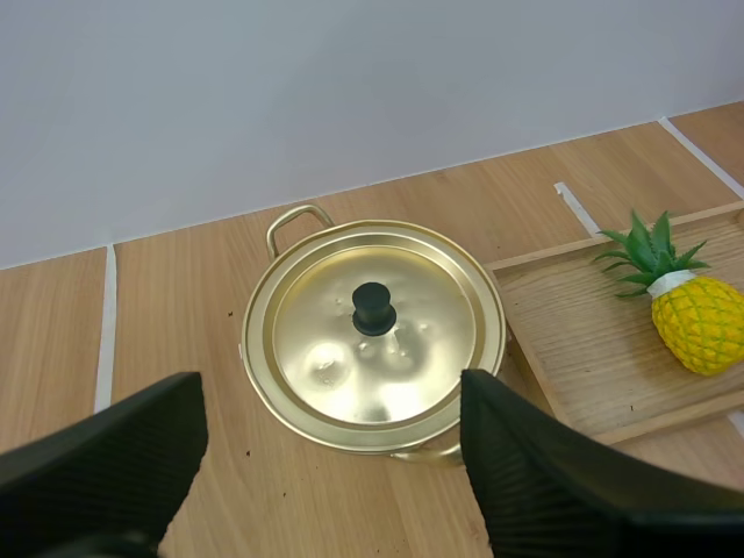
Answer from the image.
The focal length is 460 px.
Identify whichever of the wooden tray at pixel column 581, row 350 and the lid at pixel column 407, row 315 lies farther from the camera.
the wooden tray
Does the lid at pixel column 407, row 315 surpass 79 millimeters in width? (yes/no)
yes
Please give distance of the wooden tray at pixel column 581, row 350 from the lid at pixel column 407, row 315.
15.2 centimeters
